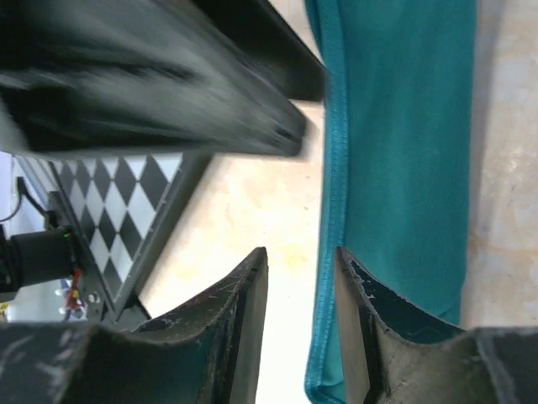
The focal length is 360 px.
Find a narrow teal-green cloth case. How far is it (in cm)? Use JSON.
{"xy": [395, 45], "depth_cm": 16.3}
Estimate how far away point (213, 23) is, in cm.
9.9
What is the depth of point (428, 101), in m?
0.158
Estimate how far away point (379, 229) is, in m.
0.180
